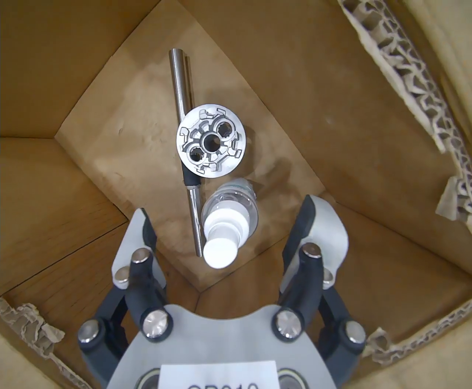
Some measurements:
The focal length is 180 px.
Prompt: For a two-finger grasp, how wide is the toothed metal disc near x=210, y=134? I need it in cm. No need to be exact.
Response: around 6 centimeters

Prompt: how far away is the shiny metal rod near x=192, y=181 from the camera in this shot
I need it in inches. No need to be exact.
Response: around 8 inches

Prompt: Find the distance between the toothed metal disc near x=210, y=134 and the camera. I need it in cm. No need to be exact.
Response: around 15 centimeters

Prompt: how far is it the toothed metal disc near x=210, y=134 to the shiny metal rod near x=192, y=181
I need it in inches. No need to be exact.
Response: around 3 inches

